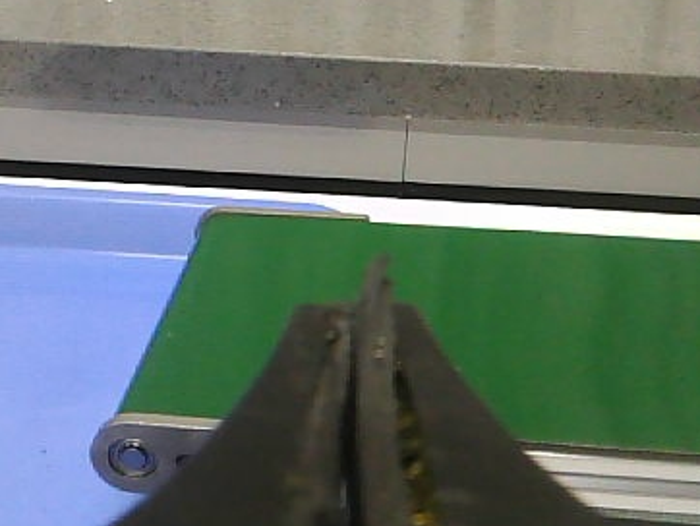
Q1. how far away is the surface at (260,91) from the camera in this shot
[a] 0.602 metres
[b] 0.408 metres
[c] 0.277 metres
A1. a

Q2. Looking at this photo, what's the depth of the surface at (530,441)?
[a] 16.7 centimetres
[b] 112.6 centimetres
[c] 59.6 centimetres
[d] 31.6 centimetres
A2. d

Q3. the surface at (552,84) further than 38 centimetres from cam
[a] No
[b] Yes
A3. b

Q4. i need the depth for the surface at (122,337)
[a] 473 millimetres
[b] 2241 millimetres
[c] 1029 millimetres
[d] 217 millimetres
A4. a

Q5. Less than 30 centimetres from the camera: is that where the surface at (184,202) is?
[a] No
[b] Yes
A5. a

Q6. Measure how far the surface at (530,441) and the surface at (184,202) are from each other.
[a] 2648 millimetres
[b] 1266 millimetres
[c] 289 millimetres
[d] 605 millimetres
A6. c

